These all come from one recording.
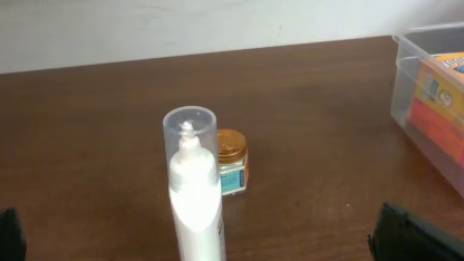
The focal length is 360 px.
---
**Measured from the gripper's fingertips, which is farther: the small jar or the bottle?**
small jar

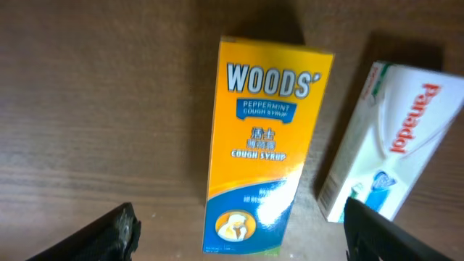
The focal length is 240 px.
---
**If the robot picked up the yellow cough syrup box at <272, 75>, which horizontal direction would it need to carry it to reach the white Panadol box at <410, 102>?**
right

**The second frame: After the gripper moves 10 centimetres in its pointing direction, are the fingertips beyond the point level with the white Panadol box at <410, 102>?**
yes

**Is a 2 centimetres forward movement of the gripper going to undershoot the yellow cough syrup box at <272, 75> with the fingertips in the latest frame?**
yes

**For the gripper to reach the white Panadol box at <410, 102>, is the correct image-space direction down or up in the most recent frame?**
up

